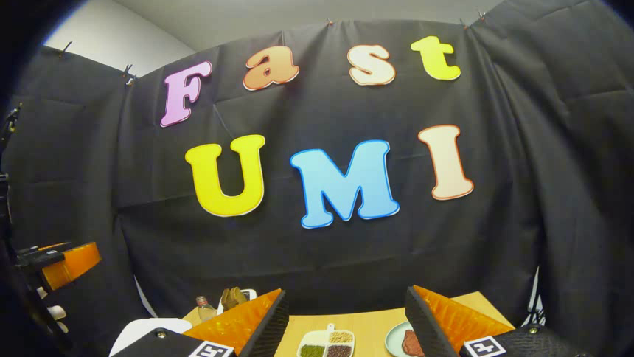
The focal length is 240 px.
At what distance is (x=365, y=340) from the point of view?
1.699 ft

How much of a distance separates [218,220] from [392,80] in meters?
0.919

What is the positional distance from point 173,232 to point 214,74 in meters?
0.795

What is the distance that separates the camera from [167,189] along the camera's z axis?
2.857ft

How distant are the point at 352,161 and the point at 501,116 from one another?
66.4 cm

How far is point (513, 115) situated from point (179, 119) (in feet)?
4.619

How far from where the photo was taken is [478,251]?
0.706m

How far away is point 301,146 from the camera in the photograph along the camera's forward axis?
0.842m

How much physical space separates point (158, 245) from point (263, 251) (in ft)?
1.684

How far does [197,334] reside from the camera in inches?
2.94

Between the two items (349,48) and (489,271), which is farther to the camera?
(349,48)

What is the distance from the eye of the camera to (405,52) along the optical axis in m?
0.851

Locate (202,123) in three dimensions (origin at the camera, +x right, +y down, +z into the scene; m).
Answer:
(-0.481, -0.263, 0.886)

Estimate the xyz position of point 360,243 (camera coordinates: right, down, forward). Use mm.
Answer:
(148, 258, 793)

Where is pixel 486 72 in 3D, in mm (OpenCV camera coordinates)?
(728, -562, 758)

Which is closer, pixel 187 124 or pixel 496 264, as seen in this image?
pixel 496 264

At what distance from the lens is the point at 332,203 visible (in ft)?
2.679

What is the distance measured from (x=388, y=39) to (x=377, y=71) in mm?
241

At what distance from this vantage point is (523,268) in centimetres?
58.2

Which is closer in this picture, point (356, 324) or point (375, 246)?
point (356, 324)

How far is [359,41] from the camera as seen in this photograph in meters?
0.880
